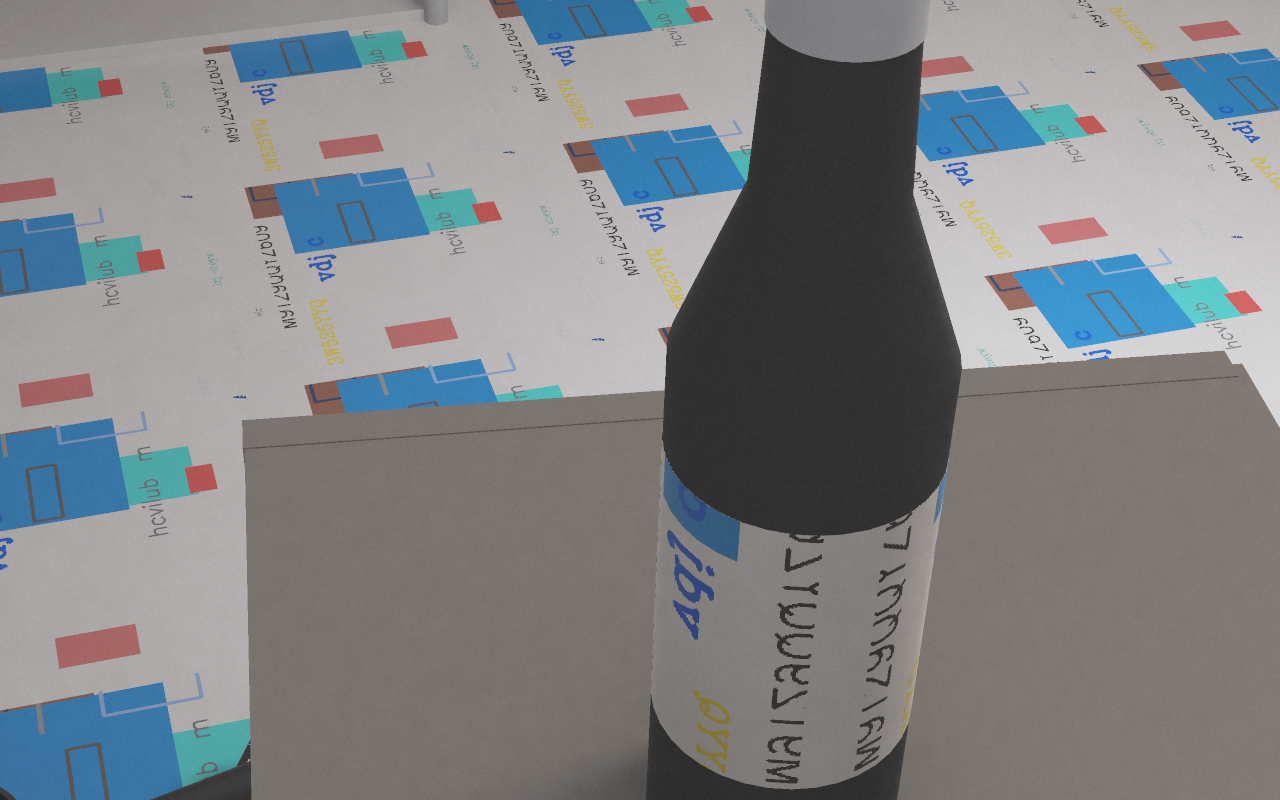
Straight-line distance, pixel (226, 573) to pixel (1260, 381)?
(A) 74.5 cm (B) 206.0 cm (C) 146.8 cm (D) 104.6 cm
(A)
At what distance from the camera does pixel (1153, 415) appear?
(A) 325.5 cm (B) 191.5 cm (C) 112.7 cm (D) 66.3 cm
(D)
What's the front-to-back distance from pixel (750, 760) to pixel (206, 121), relative to the camera?
(A) 210.8 cm (B) 135.7 cm
(B)
So how far away from us is pixel (1260, 381) in this picture?
(A) 161.1 cm (B) 464.1 cm (C) 326.2 cm (D) 229.3 cm
(A)
I want to know how far pixel (904, 783) is from the camera.
(A) 33.2 cm (B) 90.2 cm (C) 54.7 cm (D) 20.2 cm
(C)
